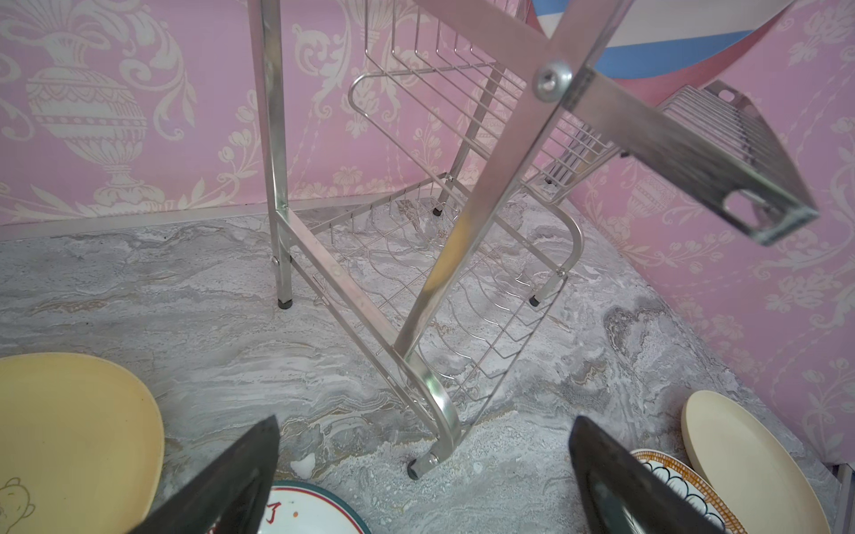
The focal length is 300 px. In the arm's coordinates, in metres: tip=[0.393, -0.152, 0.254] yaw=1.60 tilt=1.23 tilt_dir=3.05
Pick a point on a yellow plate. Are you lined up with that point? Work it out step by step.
Yellow plate: at (69, 439)
Spot straight below the gripper: (337, 510)
Gap right in the image ≈ -0.213 m
Gap up in the image ≈ 0.040 m
Image right, in the arm's axes = (cos(yaw), sin(yaw)) = (cos(1.60), sin(1.60)) = (-0.029, 1.000)
Image up, in the arm's axes = (-sin(yaw), cos(yaw)) = (-1.000, -0.029)
Move = gap right · image right + gap up · image up = -0.213 · (-0.029, 1.000) + 0.040 · (-1.000, -0.029) = (-0.034, -0.214) m
Goal = tip + move = (0.393, -0.152) + (-0.034, -0.214) = (0.359, -0.366) m
Length of the move = √((-0.034)² + (-0.214)²) = 0.217 m
Lined up (within 0.02 m)? 0.217 ≥ 0.02, so no
